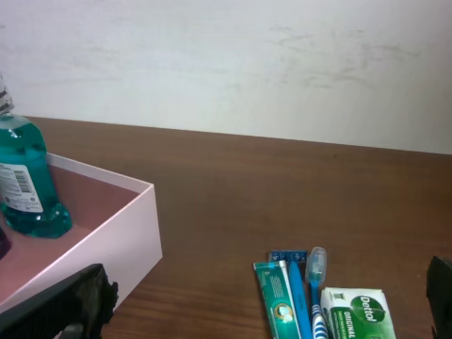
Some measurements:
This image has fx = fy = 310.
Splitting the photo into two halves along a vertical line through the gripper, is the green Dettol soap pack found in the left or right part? Right.
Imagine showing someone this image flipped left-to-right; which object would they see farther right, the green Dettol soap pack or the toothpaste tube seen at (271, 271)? The toothpaste tube.
